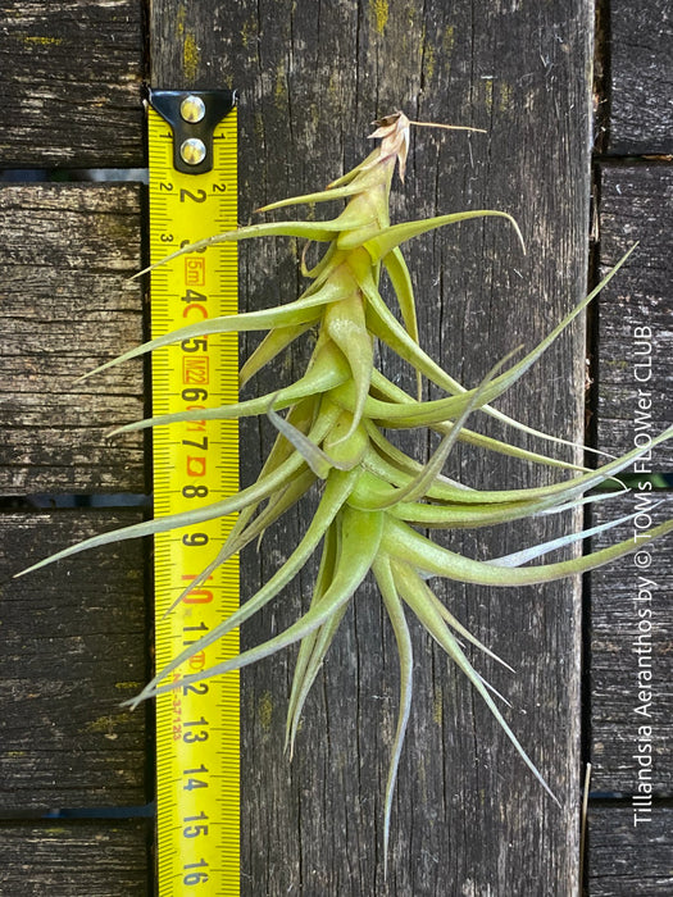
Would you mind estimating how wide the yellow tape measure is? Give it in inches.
~0.6 inches
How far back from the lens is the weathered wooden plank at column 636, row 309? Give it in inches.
~8.5 inches
